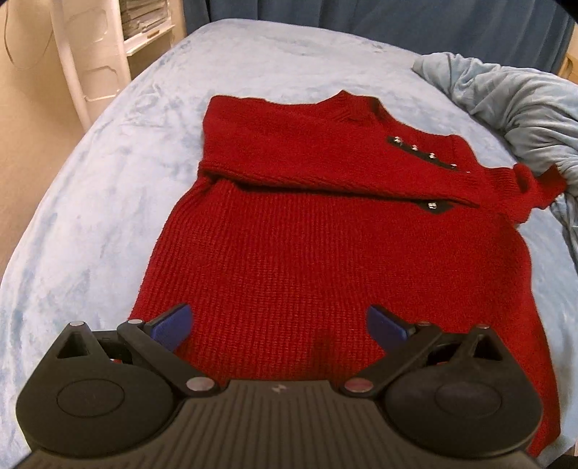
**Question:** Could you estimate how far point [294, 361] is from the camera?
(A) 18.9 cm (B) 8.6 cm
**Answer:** (A) 18.9 cm

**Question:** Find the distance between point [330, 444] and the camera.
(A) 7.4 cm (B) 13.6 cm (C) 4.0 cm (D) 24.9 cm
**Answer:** (C) 4.0 cm

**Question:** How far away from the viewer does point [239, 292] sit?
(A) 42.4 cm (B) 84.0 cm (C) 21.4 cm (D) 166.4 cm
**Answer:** (C) 21.4 cm

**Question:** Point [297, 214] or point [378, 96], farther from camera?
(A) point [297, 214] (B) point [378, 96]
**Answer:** (B) point [378, 96]

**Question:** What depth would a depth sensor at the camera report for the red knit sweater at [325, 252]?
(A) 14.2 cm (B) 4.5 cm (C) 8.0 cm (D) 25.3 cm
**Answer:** (D) 25.3 cm

